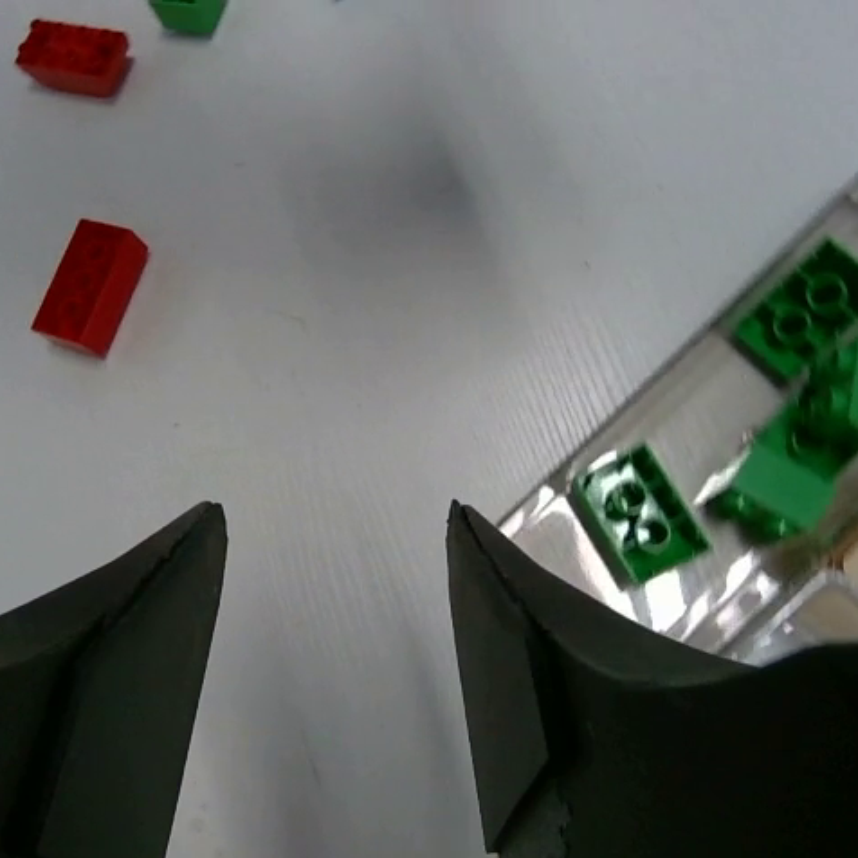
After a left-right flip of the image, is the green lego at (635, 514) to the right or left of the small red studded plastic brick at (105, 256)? left
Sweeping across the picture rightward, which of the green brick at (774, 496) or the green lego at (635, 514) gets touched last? the green brick
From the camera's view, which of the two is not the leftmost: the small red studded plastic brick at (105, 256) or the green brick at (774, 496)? the green brick
